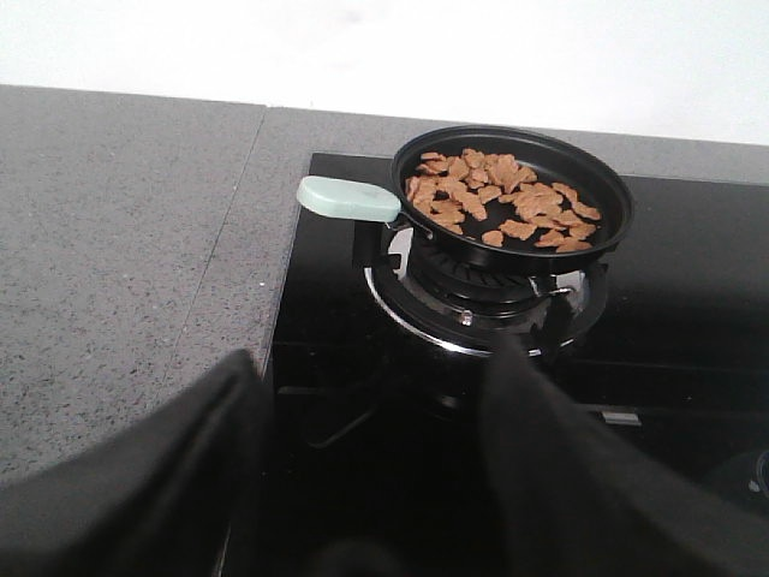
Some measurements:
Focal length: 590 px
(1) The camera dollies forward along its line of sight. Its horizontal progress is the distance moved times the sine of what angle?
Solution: 48°
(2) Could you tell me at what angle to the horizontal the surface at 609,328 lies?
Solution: 0°
